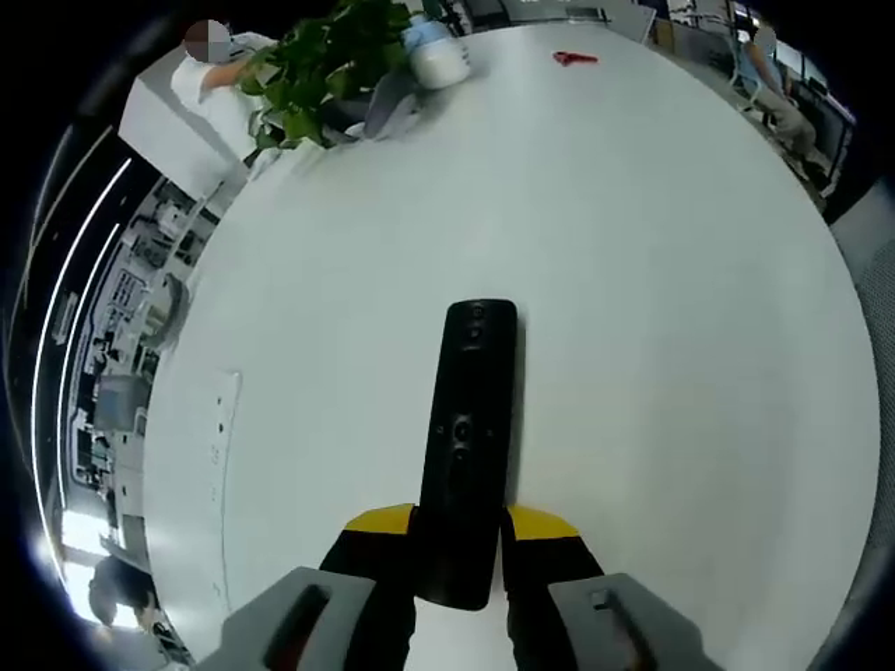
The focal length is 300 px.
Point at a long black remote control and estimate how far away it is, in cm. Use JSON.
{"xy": [455, 523], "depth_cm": 10.3}
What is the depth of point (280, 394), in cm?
20.1
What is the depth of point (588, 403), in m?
0.129
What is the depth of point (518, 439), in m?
0.134
